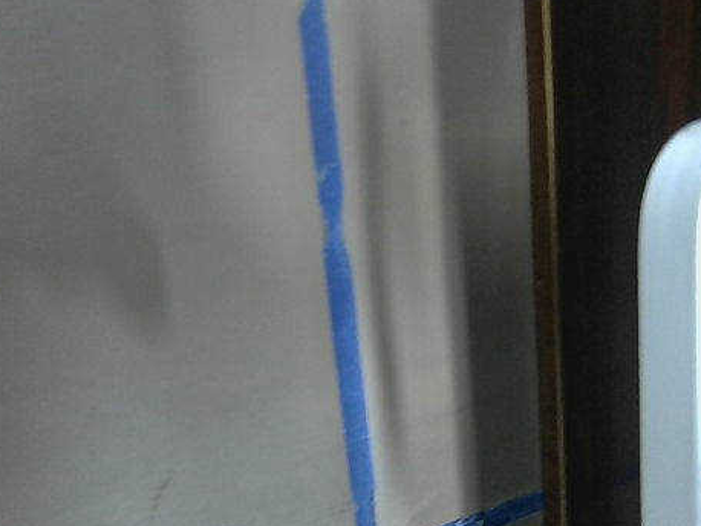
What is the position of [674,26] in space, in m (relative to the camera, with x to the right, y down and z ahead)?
(0.094, -0.069, 0.204)

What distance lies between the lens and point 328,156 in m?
0.242

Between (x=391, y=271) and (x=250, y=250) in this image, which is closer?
(x=250, y=250)

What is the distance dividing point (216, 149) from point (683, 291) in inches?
5.86

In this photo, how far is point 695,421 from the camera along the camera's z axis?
0.407ft

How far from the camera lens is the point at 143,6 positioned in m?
0.214

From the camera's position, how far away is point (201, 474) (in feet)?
0.759

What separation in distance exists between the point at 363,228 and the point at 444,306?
0.046 m

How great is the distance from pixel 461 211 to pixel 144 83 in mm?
120

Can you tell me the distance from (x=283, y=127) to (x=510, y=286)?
0.362 ft

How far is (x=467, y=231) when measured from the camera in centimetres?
26.9

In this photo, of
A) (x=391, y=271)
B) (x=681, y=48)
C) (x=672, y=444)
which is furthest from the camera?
(x=391, y=271)

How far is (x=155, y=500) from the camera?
226mm

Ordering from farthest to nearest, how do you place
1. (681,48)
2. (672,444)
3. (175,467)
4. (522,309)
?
(522,309) → (175,467) → (681,48) → (672,444)

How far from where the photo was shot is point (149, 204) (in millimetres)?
219

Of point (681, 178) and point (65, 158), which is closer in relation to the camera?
point (681, 178)

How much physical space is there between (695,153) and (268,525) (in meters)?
0.183

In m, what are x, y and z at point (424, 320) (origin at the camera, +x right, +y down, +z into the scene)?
(0.028, 0.022, 0.264)

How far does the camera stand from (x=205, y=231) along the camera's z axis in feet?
0.744

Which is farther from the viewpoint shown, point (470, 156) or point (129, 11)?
point (470, 156)

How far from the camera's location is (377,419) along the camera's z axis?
25.8 centimetres

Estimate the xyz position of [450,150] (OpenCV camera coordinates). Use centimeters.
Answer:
(3.7, -4.2, 26.3)

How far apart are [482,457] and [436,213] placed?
3.98 inches
